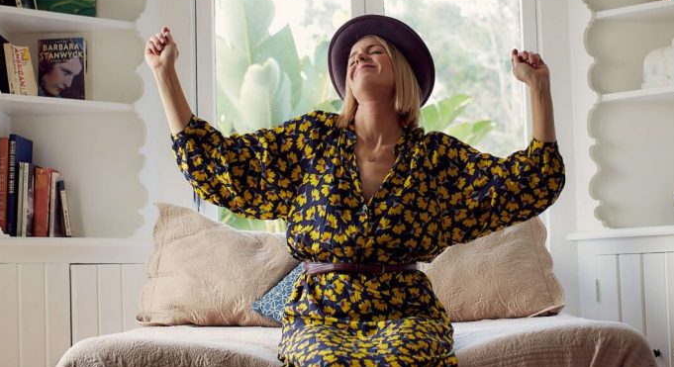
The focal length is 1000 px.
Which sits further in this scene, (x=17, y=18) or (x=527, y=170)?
(x=17, y=18)

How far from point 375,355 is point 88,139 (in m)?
2.18

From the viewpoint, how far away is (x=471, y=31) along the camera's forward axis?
13.2 feet

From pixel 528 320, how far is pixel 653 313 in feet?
2.48

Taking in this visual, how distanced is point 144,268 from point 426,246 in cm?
153

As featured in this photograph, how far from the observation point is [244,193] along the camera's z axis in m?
2.64

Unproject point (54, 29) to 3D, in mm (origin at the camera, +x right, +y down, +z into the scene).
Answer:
(-1111, -609, 3942)

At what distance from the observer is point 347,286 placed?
8.16 ft

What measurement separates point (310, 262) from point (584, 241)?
5.38ft

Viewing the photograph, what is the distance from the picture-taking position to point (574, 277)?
387 cm

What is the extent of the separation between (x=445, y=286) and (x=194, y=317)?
853 millimetres

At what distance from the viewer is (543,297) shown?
3378 millimetres

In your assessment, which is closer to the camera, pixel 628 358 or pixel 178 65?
pixel 628 358

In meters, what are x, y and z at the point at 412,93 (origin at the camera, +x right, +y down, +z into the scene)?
(0.21, -0.25, 2.77)

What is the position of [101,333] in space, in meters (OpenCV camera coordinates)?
(-0.86, 0.55, 3.69)

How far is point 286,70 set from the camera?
157 inches

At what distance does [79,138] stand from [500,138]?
1.69m

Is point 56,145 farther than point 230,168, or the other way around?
point 56,145

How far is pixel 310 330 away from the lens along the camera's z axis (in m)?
2.39

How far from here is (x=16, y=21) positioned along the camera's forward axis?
3.82 meters

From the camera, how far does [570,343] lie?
95.0 inches
